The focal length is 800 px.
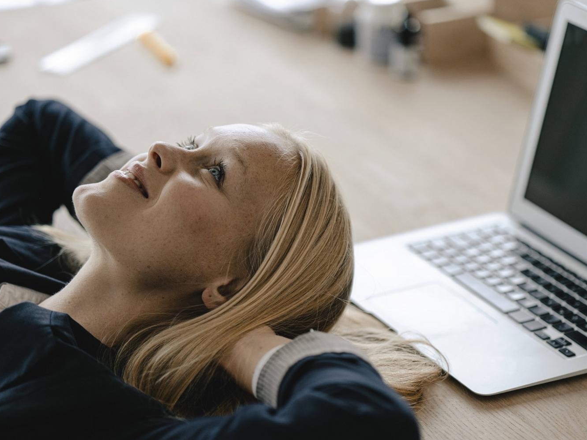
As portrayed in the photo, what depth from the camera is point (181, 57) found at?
195 cm

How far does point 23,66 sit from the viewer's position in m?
1.87

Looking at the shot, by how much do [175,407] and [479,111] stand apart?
1.06 metres

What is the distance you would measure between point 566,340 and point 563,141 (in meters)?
0.33

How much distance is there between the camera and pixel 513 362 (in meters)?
0.95

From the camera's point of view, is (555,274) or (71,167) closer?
(555,274)

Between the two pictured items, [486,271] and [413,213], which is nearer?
[486,271]

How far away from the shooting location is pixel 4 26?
2.07 meters

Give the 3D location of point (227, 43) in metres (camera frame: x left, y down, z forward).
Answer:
(0.17, -0.44, 2.03)

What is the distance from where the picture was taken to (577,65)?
1.14 meters

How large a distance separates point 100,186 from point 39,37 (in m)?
1.17

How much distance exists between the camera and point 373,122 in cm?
168

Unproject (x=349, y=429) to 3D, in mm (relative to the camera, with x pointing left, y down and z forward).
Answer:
(-51, 193, 737)

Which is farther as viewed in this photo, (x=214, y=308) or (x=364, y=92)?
(x=364, y=92)

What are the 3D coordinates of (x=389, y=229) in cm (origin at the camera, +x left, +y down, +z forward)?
(-16, 2, 130)

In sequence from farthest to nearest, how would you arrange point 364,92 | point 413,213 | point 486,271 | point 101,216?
point 364,92, point 413,213, point 486,271, point 101,216

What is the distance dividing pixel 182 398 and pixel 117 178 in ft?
0.91

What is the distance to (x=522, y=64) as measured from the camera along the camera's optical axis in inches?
70.0

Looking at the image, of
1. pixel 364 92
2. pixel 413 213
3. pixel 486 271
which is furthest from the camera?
pixel 364 92

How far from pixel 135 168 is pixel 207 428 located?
366mm

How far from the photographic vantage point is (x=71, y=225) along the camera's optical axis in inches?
52.8

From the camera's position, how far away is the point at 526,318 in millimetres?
1030

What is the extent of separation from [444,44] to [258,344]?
4.03ft
